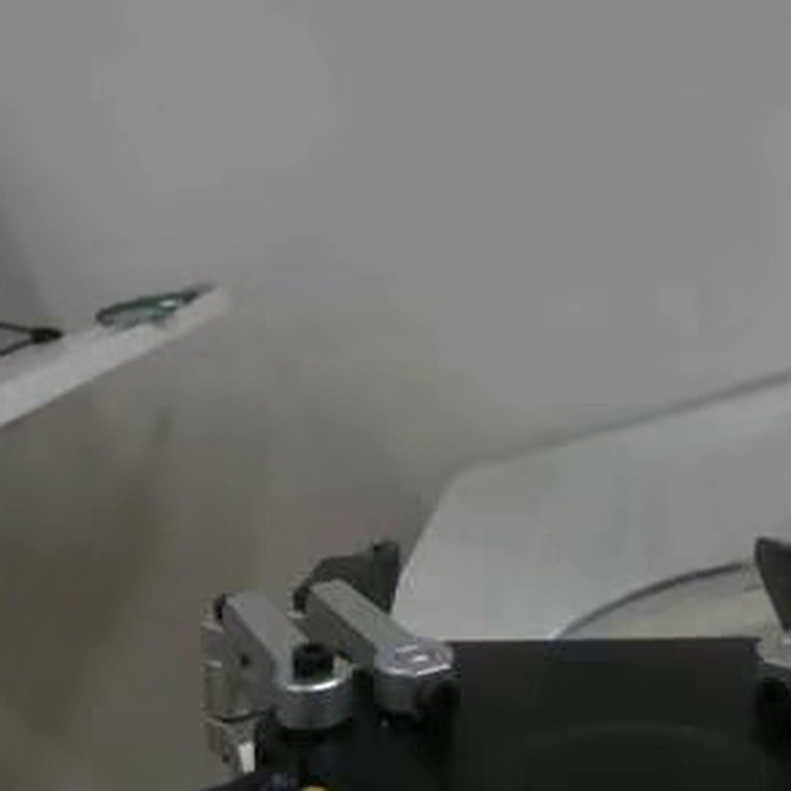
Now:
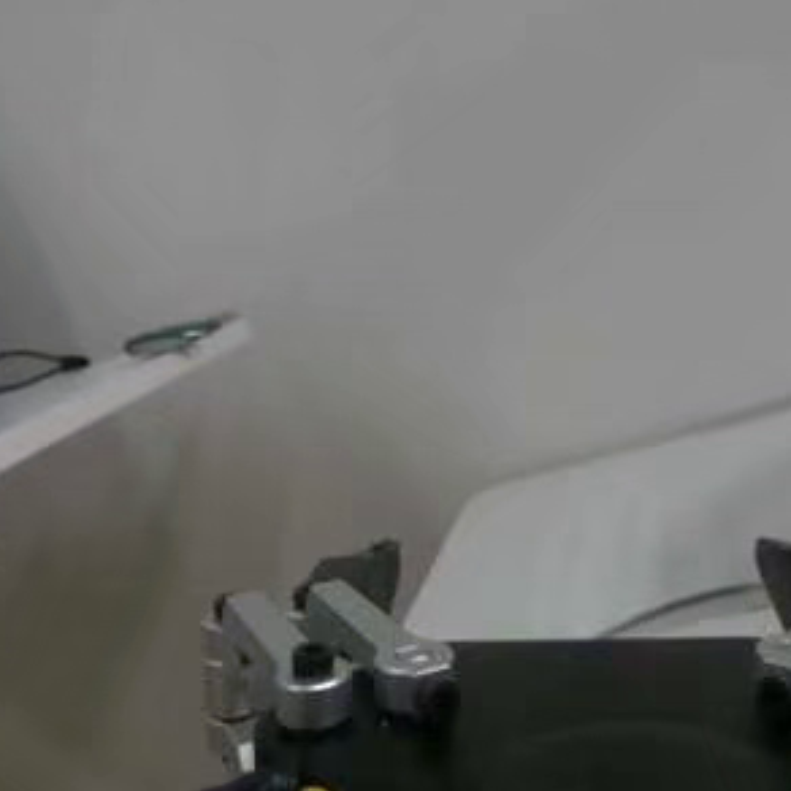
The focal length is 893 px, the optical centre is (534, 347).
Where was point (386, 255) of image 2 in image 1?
[368, 227]
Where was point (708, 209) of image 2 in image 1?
[698, 182]
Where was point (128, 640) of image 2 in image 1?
[104, 619]
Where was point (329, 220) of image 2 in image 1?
[310, 190]
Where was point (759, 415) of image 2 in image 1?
[748, 391]
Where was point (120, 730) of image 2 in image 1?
[96, 709]
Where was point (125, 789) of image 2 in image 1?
[101, 769]
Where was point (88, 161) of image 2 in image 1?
[59, 126]
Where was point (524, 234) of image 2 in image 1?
[510, 205]
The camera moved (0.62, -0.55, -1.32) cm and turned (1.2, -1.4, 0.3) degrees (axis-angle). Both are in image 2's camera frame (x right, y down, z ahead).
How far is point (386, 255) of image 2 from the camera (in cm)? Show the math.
Same point in image 1: (368, 227)
Lens distortion: small
With the camera's turn undone = (368, 227) rotated by (-1.2, 1.4, -0.3) degrees = (390, 247)
Parallax in y = 247 - 255 = -8 px, too small to triangulate
Depth by eye ≈ 75.1 cm
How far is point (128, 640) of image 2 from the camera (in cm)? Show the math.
Same point in image 1: (104, 619)
Lens distortion: small
With the camera's turn undone = (104, 619) rotated by (-1.2, 1.4, -0.3) degrees = (129, 639)
Parallax in x = 129 - 128 = 1 px, too small to triangulate
Depth by eye ≈ 89.9 cm
